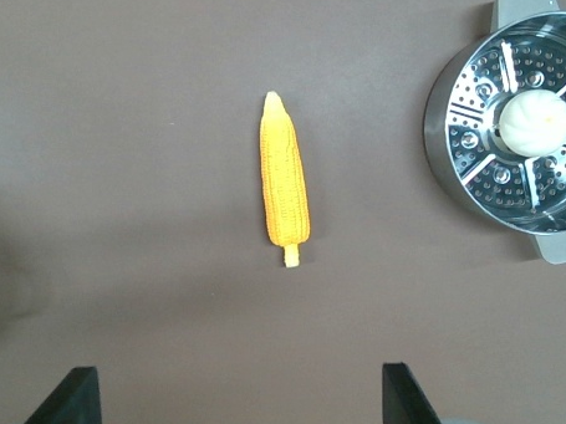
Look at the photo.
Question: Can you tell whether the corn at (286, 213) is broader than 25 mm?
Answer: yep

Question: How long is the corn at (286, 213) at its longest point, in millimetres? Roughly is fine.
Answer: 209 mm

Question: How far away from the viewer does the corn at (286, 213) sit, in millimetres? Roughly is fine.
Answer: 560 mm

